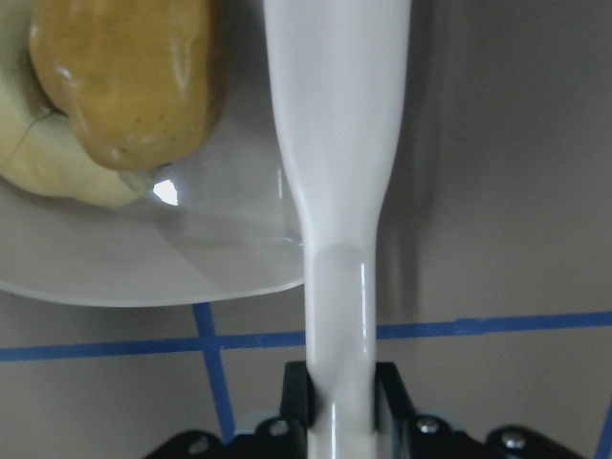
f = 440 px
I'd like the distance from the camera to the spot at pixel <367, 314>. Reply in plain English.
The distance between the camera and the spot at pixel <367, 314> comes out to 14.0 centimeters.

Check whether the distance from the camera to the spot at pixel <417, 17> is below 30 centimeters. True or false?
True.

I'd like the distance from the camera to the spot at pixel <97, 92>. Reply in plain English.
The range from the camera to the spot at pixel <97, 92> is 13.1 centimeters.

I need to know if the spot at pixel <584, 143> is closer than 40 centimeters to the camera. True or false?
True.

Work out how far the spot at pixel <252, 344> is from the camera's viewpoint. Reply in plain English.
From the lens, the spot at pixel <252, 344> is about 24.9 centimeters away.

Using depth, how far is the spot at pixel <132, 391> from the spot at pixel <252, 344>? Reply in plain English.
A string stretched from the spot at pixel <132, 391> to the spot at pixel <252, 344> would measure 8.3 centimeters.

